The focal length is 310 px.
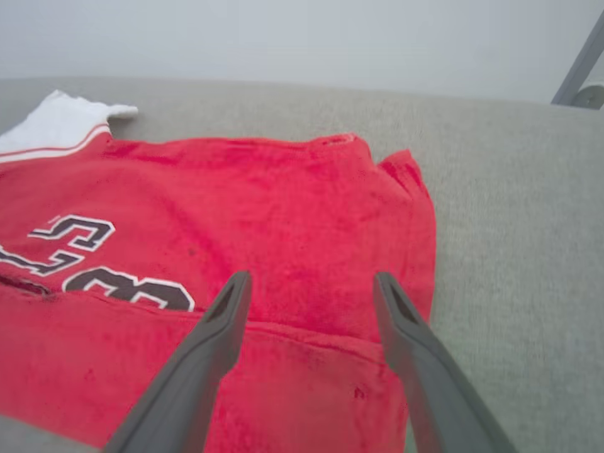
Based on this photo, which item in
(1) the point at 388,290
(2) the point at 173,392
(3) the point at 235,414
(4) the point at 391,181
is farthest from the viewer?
(4) the point at 391,181

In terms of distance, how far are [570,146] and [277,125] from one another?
0.25m

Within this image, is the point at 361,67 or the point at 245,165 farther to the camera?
the point at 361,67

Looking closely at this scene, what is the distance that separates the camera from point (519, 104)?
10.86 inches

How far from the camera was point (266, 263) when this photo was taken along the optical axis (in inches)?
7.88

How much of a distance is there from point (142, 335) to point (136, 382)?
2.3 cm

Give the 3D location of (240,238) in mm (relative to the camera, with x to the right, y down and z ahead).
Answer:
(-42, 8, 212)

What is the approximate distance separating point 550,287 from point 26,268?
1.109 feet

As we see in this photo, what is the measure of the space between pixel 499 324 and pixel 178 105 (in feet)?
1.09

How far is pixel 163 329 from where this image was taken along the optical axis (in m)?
0.17

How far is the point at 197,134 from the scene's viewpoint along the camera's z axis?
0.28m

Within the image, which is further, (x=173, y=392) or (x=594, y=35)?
(x=594, y=35)

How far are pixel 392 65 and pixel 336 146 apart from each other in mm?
308

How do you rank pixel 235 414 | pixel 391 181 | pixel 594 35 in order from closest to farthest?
pixel 235 414 → pixel 391 181 → pixel 594 35

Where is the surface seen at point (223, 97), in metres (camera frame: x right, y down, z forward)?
(-0.081, -0.133, 0.320)

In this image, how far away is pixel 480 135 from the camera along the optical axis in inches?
10.09

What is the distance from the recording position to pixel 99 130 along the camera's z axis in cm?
28.6

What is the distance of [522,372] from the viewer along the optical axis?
15.8 cm

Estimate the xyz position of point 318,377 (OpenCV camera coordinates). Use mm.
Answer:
(8, 74, 151)

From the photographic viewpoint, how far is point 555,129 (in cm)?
25.5

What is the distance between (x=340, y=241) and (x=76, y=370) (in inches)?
6.52

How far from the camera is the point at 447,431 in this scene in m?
0.06
